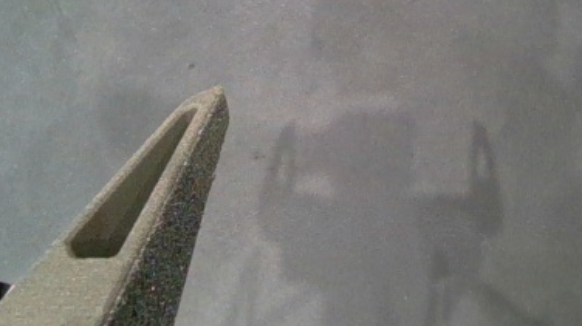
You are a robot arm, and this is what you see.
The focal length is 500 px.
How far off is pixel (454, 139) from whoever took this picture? The camera sees pixel (454, 139) at a depth of 26.2 centimeters.
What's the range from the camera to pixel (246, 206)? Relative to the camera, pixel (246, 206) sits at a depth of 28.2 centimeters.
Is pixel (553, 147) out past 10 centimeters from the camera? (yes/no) Yes
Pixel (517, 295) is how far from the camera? The distance from the camera to pixel (517, 295) is 26.8 centimeters.
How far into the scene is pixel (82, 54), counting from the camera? The depth at pixel (82, 54) is 28.4 centimeters.
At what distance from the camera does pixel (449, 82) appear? The camera is separated from pixel (449, 82) by 25.9 centimeters.
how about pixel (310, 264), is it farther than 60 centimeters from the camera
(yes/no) No
